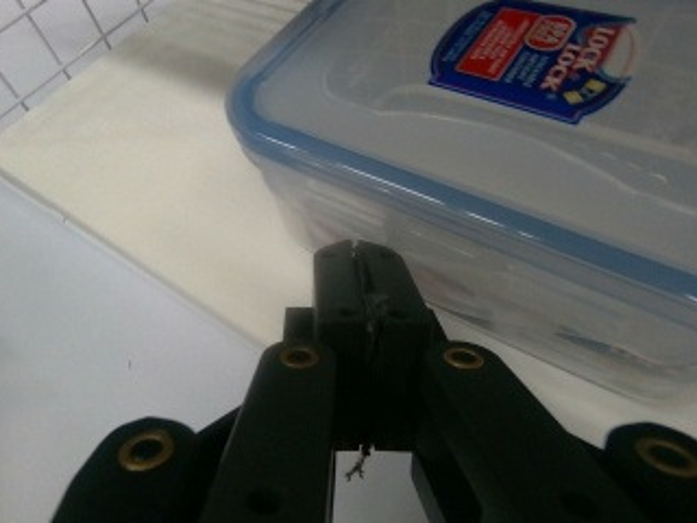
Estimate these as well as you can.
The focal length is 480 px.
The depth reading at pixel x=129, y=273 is 164 millimetres.
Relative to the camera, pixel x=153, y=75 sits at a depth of 206 millimetres.
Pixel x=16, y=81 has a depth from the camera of 236 millimetres.
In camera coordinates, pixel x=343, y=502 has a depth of 120 millimetres.
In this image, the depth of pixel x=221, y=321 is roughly 139 millimetres.
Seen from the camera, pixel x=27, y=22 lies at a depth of 271 millimetres.
